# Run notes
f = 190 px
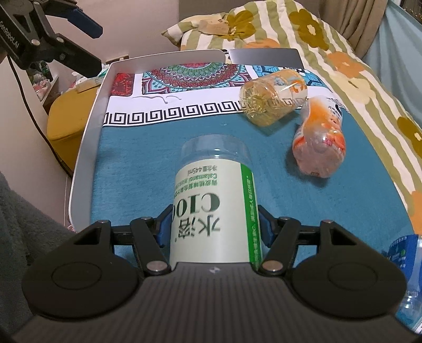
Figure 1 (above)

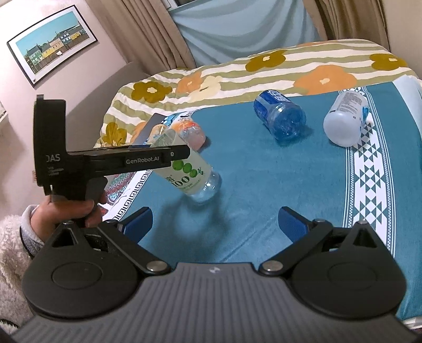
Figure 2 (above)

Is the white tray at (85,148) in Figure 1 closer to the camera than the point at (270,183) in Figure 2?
yes
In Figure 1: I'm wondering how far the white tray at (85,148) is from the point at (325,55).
1216 millimeters
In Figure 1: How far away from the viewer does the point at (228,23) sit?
925 millimeters
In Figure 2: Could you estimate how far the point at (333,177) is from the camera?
231 millimeters
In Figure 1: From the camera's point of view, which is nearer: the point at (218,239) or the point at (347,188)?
the point at (218,239)
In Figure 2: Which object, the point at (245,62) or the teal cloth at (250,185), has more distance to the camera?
the point at (245,62)
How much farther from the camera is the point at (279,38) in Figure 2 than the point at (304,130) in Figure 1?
1120 millimeters
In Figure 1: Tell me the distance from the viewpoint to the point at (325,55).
883 millimeters
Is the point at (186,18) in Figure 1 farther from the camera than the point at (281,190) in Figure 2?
yes
